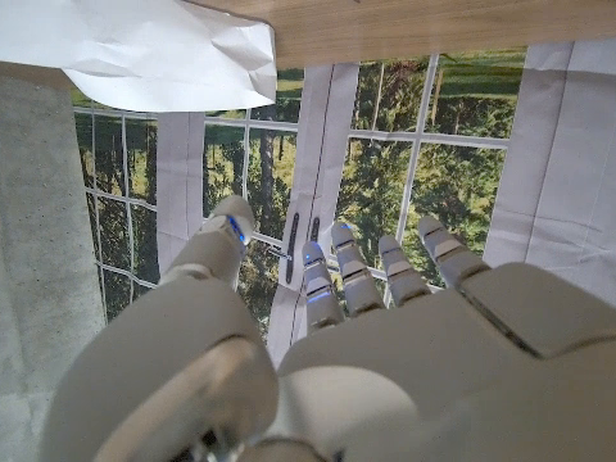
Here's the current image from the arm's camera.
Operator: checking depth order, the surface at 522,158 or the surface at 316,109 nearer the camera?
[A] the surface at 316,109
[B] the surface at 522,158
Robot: B
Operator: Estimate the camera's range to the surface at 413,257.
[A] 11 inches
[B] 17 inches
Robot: B
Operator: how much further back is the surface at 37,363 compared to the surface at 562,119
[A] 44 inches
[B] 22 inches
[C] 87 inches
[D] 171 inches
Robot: B
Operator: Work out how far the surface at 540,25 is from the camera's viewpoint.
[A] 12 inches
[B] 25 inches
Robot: A
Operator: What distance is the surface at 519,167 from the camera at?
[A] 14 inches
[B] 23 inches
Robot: A
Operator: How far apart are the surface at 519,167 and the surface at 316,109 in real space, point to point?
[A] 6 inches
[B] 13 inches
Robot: B
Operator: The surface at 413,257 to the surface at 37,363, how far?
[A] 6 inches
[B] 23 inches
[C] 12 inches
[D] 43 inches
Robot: D
